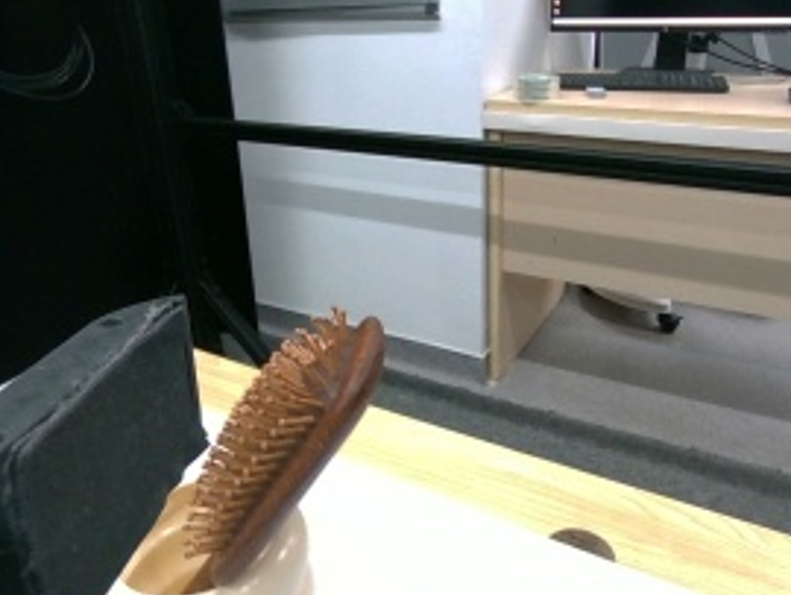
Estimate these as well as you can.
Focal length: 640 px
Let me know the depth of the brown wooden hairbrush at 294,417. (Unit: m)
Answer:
Roughly 0.245 metres.
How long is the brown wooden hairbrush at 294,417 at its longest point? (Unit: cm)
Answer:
That's around 12.4 centimetres.
